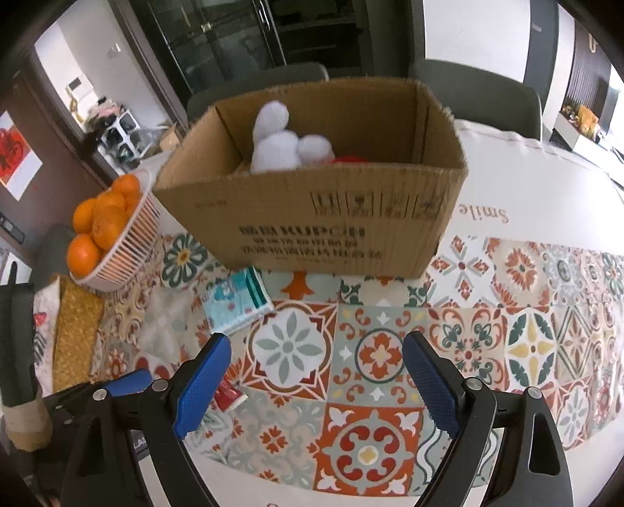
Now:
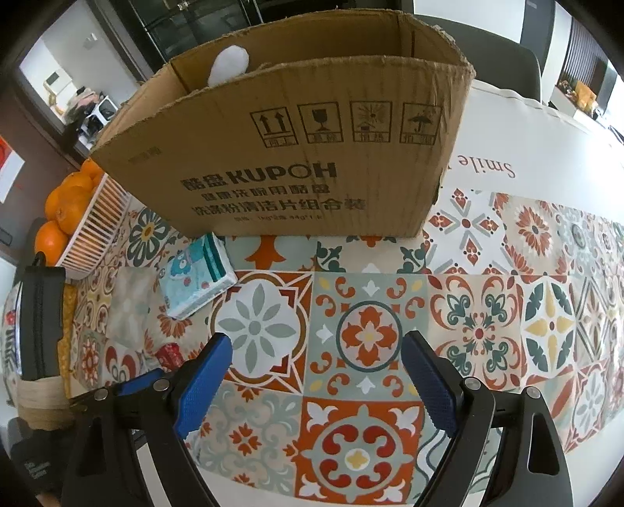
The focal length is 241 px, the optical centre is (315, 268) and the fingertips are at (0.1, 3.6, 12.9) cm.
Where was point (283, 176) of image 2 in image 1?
[324, 234]
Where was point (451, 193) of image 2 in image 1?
[451, 240]
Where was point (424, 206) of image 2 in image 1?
[427, 257]
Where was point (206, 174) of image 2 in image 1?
[262, 225]
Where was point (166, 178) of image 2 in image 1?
[226, 223]
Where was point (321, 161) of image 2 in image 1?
[355, 227]
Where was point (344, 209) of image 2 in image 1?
[366, 257]
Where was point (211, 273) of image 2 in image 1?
[254, 302]
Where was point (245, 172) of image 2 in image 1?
[295, 227]
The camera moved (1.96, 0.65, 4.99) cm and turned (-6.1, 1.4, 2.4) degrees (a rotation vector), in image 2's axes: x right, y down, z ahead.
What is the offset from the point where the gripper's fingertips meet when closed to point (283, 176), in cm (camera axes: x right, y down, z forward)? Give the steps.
Match in image 1: (324, 234)
Lens distortion: too large to triangulate
Estimated depth ≈ 13.0 cm
Right of the camera ≈ -1.9 cm
Down from the camera ≈ -5.3 cm
Offset = (right, down, depth) - fingertips = (-1.9, -5.3, 13.0) - (0.1, 3.6, 12.9) = (-2.0, -8.9, 0.1) cm
Between the fingers? no
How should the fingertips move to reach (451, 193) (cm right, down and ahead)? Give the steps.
Match in image 1: (451, 240)
Lens distortion: too large to triangulate
Estimated depth ≈ 20.1 cm
Right of the camera ≈ 13.4 cm
Down from the camera ≈ -7.4 cm
Offset = (right, down, depth) - fingertips = (13.4, -7.4, 20.1) - (0.1, 3.6, 12.9) = (13.3, -11.0, 7.2) cm
Between the fingers? no
